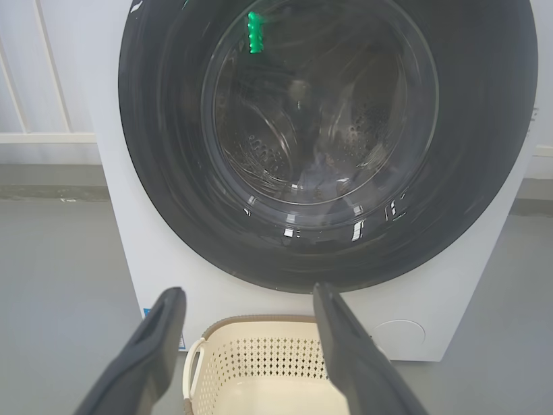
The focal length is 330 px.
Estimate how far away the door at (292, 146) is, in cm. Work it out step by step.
Real size ≈ 46.0 cm
Edges: (127, 146), (520, 146)
Apparent size = 520 − 127 = 393 px
Depth = focal length × real size ÷ apparent size = 330 × 46.0 ÷ 393 = 38.6 cm
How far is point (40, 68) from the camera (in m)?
1.028
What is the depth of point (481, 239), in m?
0.477
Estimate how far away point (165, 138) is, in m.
0.416
